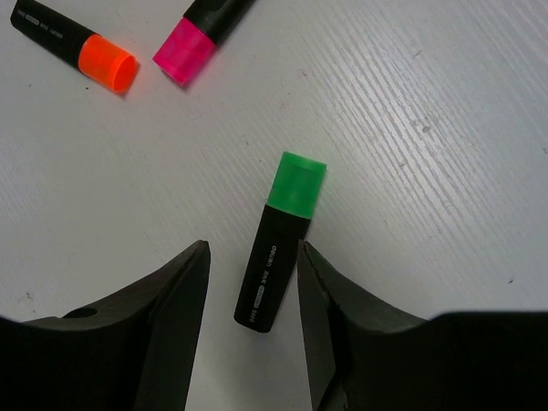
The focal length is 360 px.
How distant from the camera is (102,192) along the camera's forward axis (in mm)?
246

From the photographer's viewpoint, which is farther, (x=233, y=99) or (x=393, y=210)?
(x=233, y=99)

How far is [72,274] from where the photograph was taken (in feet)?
0.83

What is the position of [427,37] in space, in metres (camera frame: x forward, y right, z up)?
(0.193, 0.082, 0.090)

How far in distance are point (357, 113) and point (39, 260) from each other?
0.25 m

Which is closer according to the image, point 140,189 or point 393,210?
point 393,210

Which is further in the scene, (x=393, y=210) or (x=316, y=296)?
(x=393, y=210)

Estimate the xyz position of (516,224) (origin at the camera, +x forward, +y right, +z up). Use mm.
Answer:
(185, 125, -10)

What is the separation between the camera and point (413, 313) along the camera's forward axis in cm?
19.7

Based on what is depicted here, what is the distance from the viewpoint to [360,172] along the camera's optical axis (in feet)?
0.67

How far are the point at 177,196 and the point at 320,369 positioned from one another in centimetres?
16.9

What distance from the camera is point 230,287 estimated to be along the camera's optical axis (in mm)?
224

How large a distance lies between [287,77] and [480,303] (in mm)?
165

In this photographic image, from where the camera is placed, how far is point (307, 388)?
21.3cm

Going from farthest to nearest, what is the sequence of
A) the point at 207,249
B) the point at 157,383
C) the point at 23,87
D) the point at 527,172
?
the point at 23,87 > the point at 527,172 > the point at 207,249 > the point at 157,383

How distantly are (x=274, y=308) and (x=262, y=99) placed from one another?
12.5 cm

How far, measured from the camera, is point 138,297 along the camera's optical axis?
0.285 feet

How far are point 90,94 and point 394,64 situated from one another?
0.658 feet

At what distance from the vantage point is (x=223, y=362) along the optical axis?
0.23 metres

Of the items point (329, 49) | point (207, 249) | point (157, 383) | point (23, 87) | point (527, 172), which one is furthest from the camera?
point (23, 87)

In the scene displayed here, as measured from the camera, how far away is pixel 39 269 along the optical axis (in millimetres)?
261

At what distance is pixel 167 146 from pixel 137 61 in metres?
0.06

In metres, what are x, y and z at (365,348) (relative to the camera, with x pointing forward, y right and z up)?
(0.049, 0.013, -0.020)
